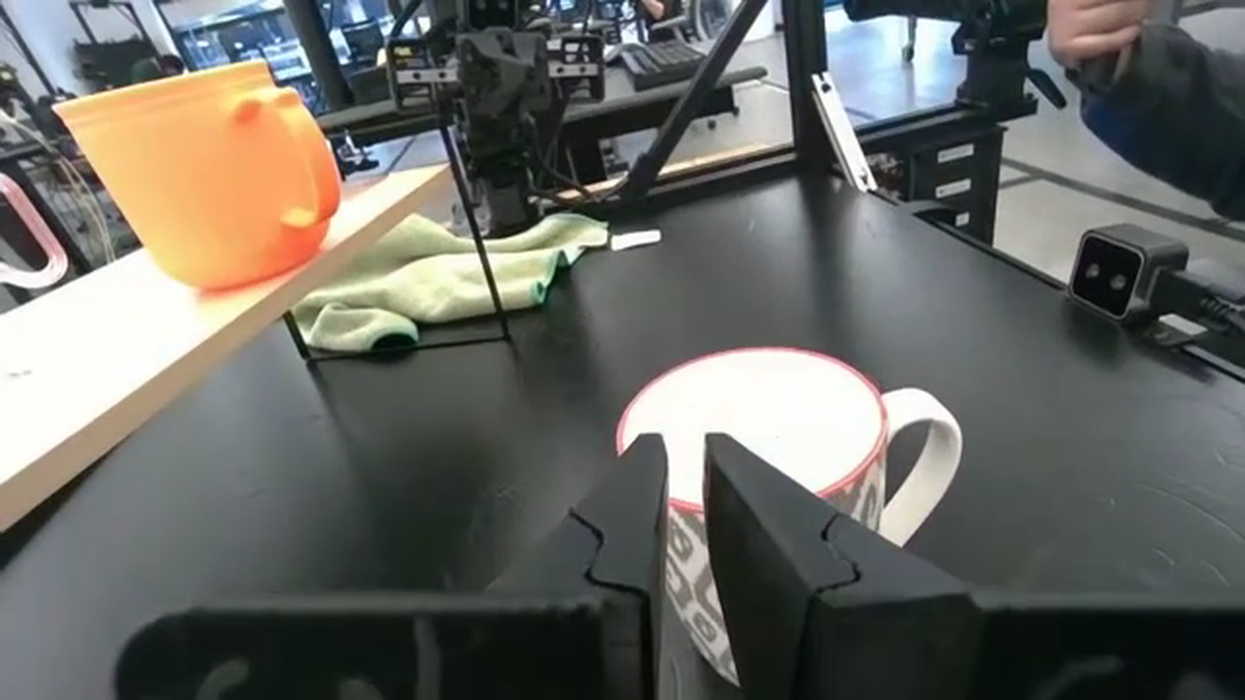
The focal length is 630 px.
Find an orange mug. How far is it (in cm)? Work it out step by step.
Position in the image: (205, 146)
Edge pixels: (127, 218), (302, 104)
Span in the image = sqrt((302 - 127)**2 + (218 - 104)**2) = 209 px
True span ~ 9.6 cm
Depth = focal length * true span / span in the image = 630 * 9.6 / 209 = 28.9 cm
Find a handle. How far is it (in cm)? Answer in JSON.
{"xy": [915, 407], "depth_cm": 20.3}
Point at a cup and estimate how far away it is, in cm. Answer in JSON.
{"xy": [781, 397], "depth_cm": 20.1}
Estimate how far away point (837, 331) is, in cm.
43.3
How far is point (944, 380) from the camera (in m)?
0.362
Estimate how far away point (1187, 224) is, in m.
2.263
